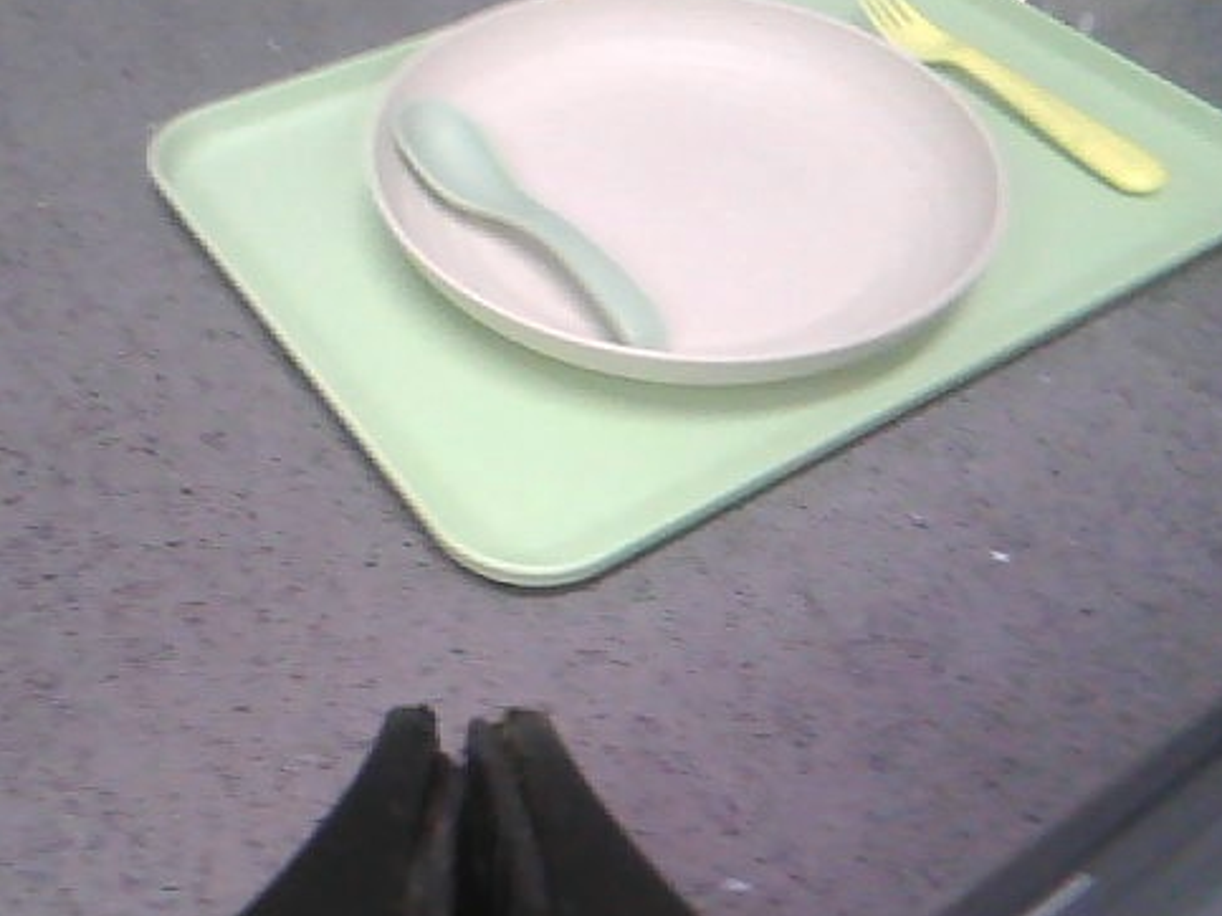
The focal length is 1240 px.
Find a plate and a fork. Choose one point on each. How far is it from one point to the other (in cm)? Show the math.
Plate: pixel (800, 193), depth: about 47.3 cm
Fork: pixel (1081, 135), depth: about 49.7 cm
Gap across the image: about 12.1 cm
Depth gap = 49.7 - 47.3 = 2.4 cm
Distance = sqrt(gap across the image^2 + depth gap^2) = sqrt(12.1^2 + 2.4^2) = 12.3 cm
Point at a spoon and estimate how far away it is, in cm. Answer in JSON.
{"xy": [451, 155], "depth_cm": 46.5}
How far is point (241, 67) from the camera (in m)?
0.54
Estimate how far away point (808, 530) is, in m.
0.37
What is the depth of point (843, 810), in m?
0.31
